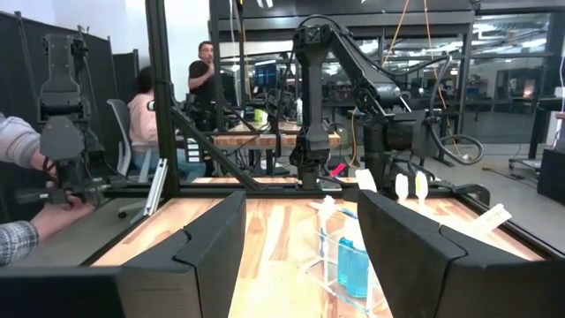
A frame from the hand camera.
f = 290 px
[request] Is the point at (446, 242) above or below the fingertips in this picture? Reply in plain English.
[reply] The point at (446, 242) appears below the fingertips in the picture.
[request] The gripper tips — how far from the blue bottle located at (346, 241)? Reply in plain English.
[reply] The gap between the jaw tips and the blue bottle located at (346, 241) is about 31.1 centimetres.
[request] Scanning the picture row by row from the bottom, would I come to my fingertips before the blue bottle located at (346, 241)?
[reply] No.
